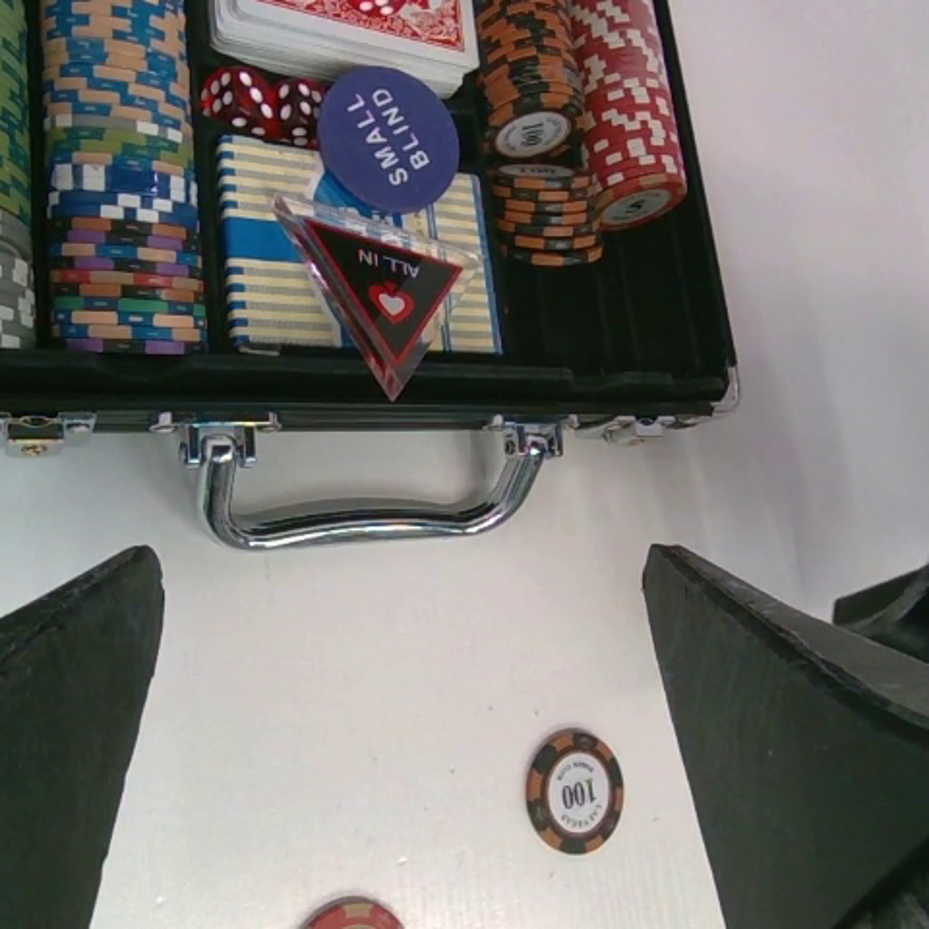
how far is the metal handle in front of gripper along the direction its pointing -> 6.4 cm.
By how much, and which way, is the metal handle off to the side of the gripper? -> Left 5.1 cm.
